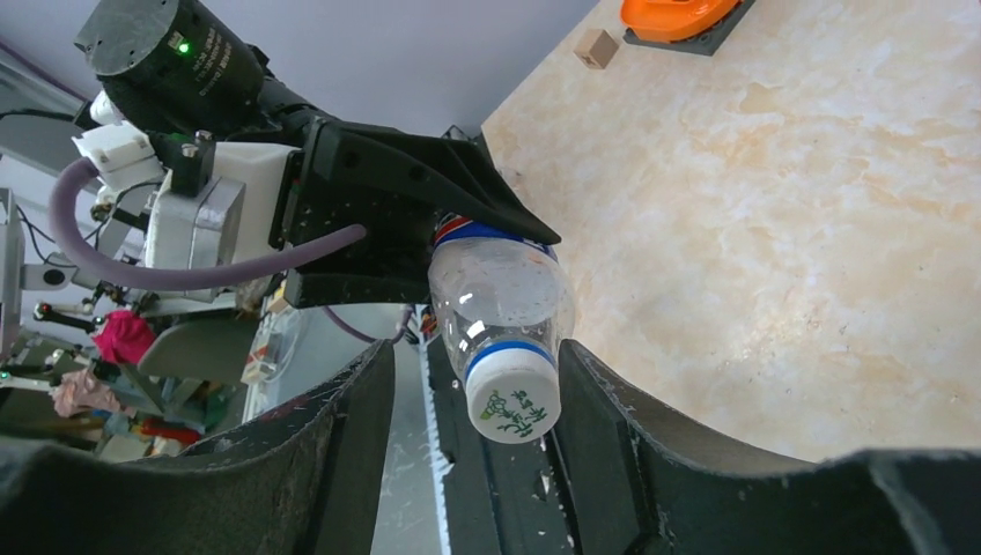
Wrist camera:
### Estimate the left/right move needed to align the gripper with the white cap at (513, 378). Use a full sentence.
The lateral offset of the white cap at (513, 378) from the gripper fingertips is 1.1cm right.

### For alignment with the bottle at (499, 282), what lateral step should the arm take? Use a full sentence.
For the fingers to line up with the bottle at (499, 282), the hand should shift 0.8cm right.

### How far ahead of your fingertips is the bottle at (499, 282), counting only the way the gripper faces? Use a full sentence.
The forward offset of the bottle at (499, 282) from the gripper's fingertips along the approach axis is 5.5cm.

